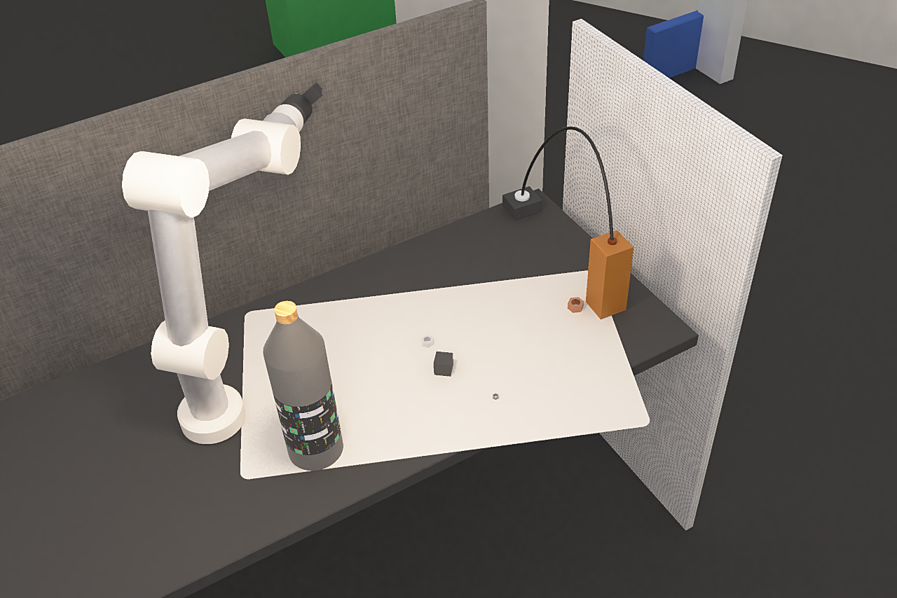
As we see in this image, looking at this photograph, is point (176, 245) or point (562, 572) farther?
point (562, 572)

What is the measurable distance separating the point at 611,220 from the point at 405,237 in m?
0.691

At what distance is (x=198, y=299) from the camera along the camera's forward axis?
1404 millimetres

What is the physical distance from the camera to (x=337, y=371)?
1653 millimetres

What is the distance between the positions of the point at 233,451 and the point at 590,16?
2.882 meters

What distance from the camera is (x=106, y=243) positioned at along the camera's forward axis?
1814mm

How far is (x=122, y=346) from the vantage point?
1.978m

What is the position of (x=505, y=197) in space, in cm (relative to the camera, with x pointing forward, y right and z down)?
(193.5, 11.5, -20.5)

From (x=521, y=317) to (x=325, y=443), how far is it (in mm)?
452

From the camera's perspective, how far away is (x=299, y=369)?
1344 mm

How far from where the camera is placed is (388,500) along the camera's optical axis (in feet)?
7.369

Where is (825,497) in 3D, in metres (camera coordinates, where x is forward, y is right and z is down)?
(2.204, 0.863, 0.454)

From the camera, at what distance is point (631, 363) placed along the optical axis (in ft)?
5.383

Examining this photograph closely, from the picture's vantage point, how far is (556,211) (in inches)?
76.57

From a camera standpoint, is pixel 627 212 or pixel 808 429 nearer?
pixel 627 212

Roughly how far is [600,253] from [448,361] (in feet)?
1.033

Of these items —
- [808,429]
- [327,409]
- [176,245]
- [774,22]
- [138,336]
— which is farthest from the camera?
[774,22]
